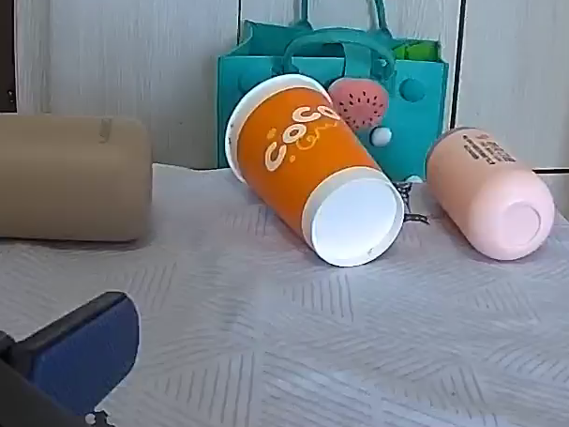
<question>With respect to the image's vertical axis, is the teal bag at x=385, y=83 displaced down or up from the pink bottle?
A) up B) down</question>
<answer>A)</answer>
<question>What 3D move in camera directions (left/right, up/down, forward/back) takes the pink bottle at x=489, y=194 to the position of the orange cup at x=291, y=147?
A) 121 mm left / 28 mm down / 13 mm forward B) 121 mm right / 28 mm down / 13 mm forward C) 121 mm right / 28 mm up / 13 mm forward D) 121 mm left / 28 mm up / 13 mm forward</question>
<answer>D)</answer>
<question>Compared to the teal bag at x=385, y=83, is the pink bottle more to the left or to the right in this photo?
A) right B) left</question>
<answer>A)</answer>
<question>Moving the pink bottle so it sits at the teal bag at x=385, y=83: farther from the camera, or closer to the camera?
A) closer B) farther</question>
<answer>B)</answer>
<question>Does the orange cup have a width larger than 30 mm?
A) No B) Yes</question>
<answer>B)</answer>
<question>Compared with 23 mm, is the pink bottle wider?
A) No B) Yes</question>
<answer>B)</answer>
